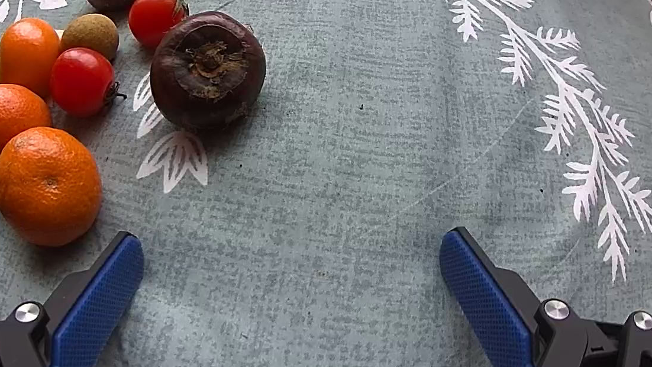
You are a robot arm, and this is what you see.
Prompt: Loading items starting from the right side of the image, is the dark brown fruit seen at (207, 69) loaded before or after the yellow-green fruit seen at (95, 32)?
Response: before

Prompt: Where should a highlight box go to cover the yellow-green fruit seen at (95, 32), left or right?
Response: left

